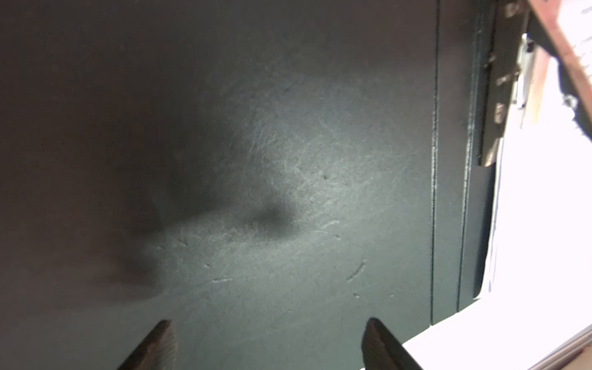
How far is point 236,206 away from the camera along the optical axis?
9.8 centimetres

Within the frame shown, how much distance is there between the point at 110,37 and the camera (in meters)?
0.064

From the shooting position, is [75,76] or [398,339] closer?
[75,76]

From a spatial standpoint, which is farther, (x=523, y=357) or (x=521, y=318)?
(x=523, y=357)

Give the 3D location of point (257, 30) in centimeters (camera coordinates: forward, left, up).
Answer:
(7.9, 1.2, 4.2)

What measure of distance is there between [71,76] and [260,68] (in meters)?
0.051

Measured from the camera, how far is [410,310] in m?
0.176

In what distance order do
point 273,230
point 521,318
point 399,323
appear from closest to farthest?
point 273,230 < point 399,323 < point 521,318

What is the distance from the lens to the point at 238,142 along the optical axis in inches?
3.51

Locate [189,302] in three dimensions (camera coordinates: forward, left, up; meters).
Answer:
(0.105, 0.043, -0.044)

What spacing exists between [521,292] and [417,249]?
0.146 metres

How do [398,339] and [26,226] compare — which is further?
[398,339]

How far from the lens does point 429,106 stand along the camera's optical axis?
0.389 ft

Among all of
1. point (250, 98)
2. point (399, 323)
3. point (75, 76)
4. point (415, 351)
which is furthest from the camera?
point (415, 351)

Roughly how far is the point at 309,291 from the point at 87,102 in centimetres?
11.2

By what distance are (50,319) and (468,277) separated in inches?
8.53

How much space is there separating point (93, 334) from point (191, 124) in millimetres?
81

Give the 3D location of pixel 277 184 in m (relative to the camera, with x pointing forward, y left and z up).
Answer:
(0.102, 0.007, 0.000)

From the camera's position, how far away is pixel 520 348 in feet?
0.956

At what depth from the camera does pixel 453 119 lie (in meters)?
0.128

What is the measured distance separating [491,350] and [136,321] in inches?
11.60

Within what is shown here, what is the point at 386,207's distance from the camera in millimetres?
132

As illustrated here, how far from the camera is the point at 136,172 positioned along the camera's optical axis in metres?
0.079
